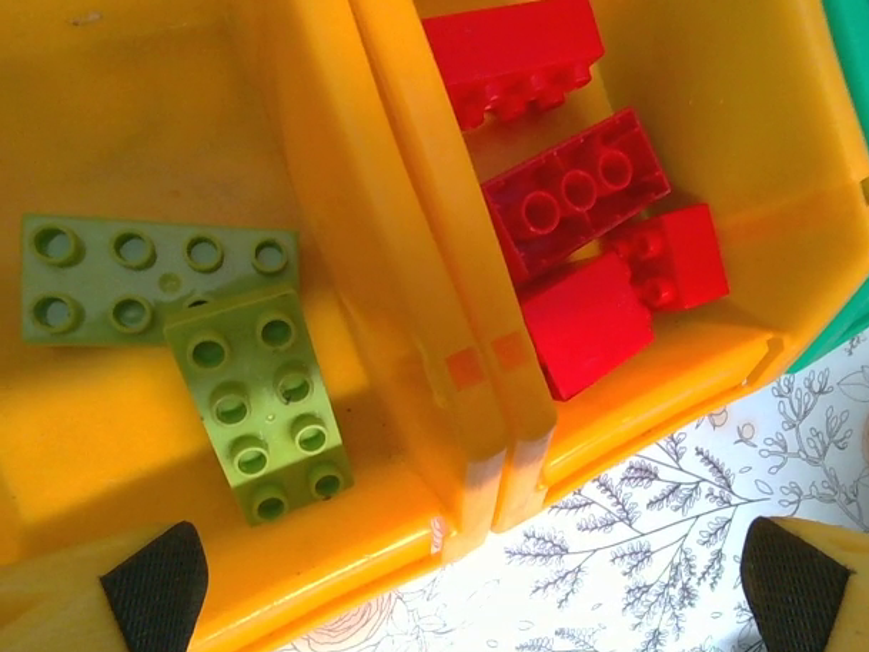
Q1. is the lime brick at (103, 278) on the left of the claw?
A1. Yes

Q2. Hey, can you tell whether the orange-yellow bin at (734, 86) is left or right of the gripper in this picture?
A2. Right

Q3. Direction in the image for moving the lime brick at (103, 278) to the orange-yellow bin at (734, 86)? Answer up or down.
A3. Up

